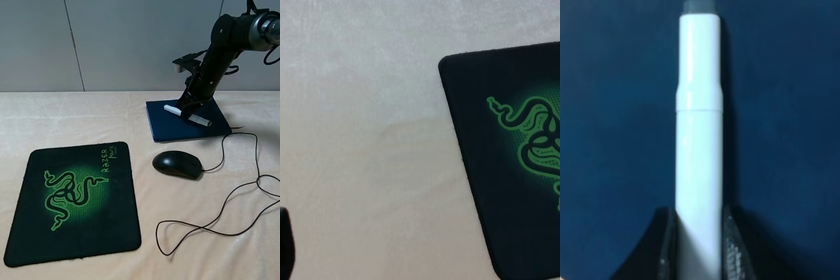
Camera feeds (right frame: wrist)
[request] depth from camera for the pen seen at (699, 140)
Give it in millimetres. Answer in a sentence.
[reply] From the viewpoint of this photo, the pen seen at (699, 140) is 109 mm away.
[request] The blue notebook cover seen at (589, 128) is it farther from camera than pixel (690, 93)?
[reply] Yes
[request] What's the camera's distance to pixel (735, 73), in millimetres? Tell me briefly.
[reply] Pixel (735, 73) sits 128 mm from the camera.
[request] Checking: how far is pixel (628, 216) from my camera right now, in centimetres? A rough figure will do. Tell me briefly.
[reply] The camera is separated from pixel (628, 216) by 14 cm.
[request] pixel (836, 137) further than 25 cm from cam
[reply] No
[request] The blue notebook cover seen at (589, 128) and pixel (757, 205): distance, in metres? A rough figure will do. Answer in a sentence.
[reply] Measured in 3D, the distance from the blue notebook cover seen at (589, 128) to pixel (757, 205) is 0.07 m.
